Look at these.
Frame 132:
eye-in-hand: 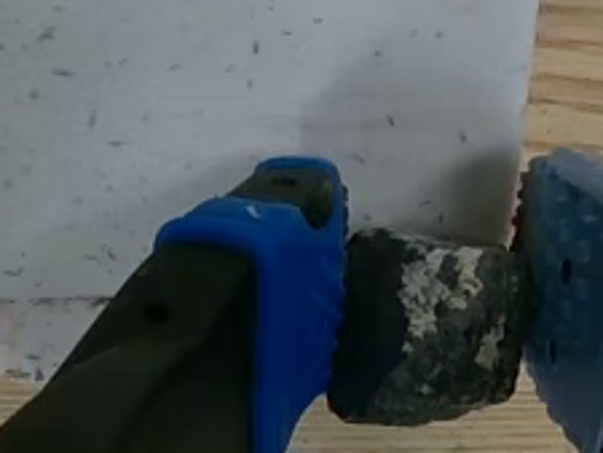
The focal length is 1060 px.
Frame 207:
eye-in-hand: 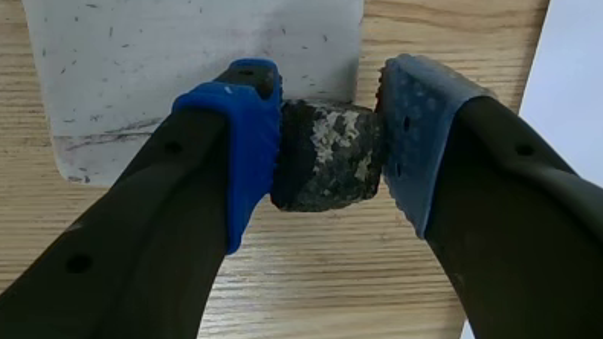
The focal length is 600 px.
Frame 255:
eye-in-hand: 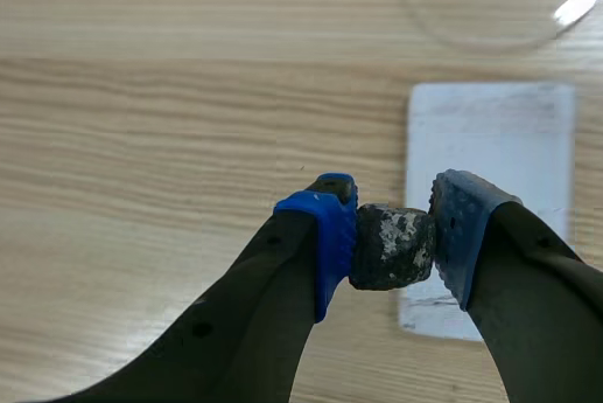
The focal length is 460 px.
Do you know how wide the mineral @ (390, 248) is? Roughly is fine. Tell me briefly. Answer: A grasp on the mineral @ (390, 248) requires a jaw opening of about 21 mm.
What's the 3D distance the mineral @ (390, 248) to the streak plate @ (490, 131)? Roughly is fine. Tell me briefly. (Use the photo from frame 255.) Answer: The estimated distance from the streak plate @ (490, 131) to the mineral @ (390, 248) is 73 mm.
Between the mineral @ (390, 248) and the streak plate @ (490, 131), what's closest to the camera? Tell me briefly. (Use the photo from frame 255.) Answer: For the mineral @ (390, 248) versus the streak plate @ (490, 131), closer to the camera is the mineral.
